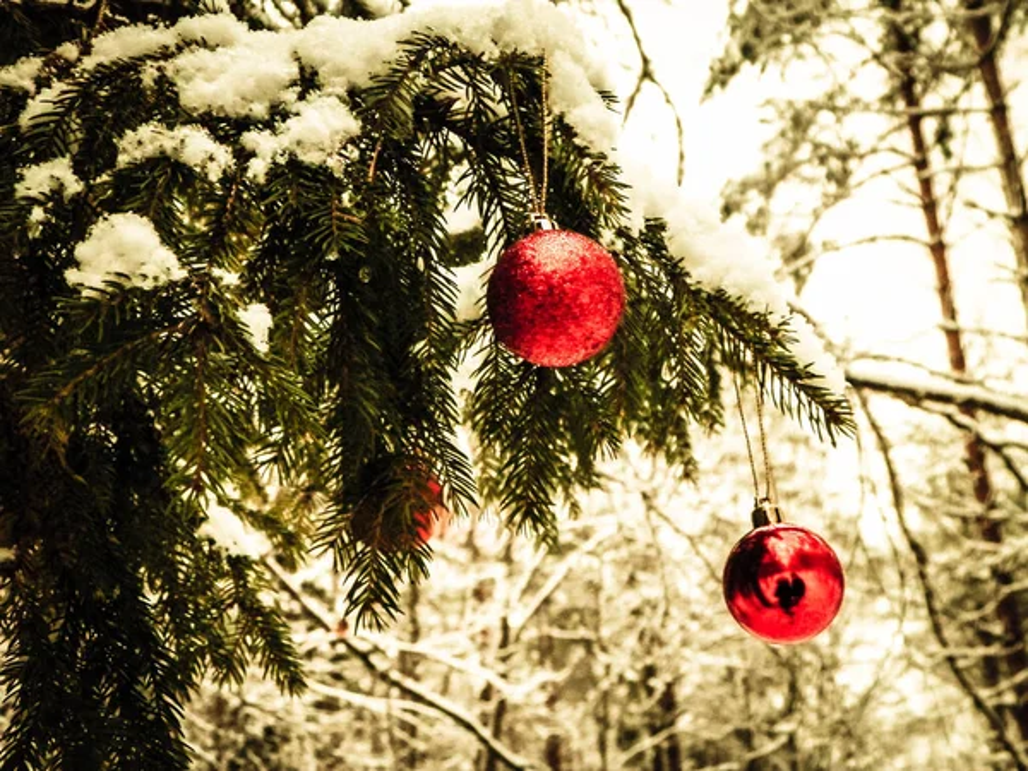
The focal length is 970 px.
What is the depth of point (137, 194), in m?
0.440
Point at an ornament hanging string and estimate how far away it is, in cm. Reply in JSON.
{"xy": [523, 143], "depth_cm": 46.1}
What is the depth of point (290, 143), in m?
0.440
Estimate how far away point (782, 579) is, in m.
0.525
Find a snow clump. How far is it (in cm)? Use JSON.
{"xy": [124, 254], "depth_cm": 40.3}
